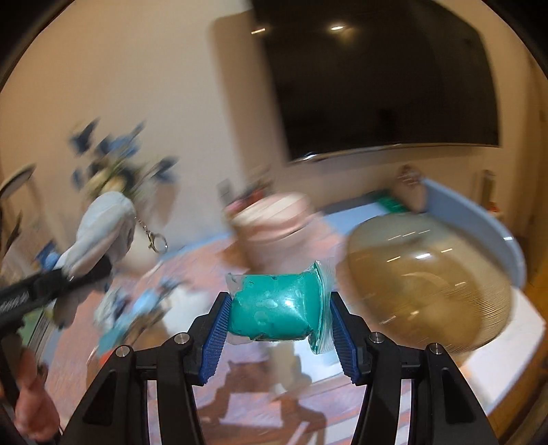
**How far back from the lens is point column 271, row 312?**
106 millimetres

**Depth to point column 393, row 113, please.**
349 millimetres

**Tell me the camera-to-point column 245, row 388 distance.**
212 millimetres

